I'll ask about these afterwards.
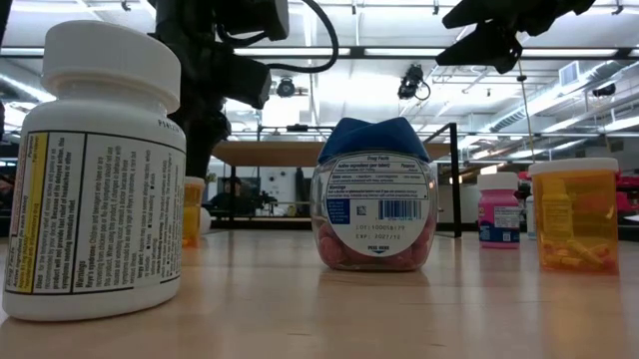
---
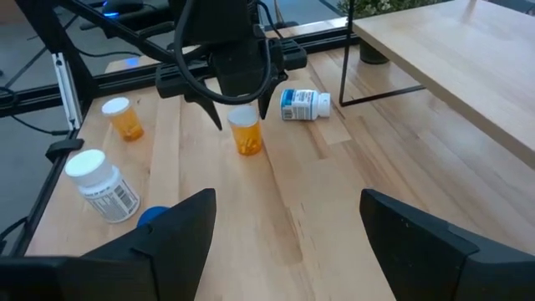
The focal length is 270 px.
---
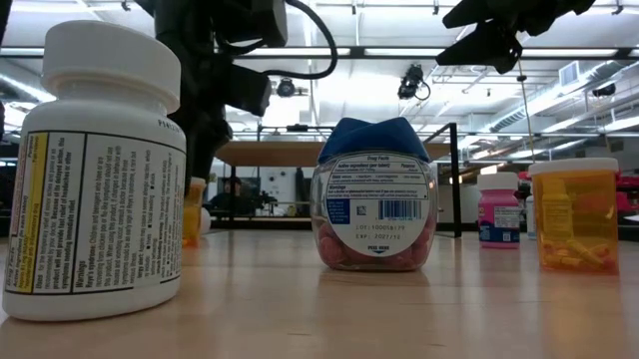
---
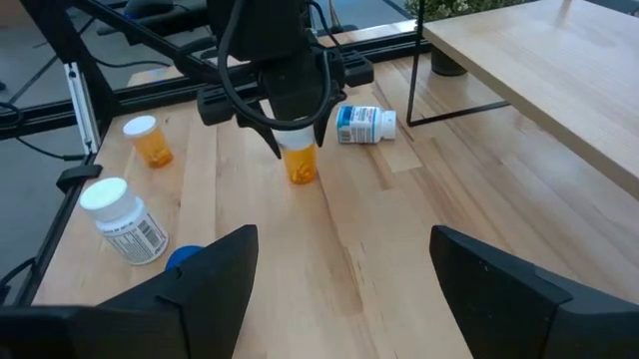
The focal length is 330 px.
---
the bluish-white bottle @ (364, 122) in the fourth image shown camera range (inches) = 17.5
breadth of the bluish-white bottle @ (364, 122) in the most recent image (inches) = 2.1
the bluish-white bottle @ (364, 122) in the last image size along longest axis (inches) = 3.2
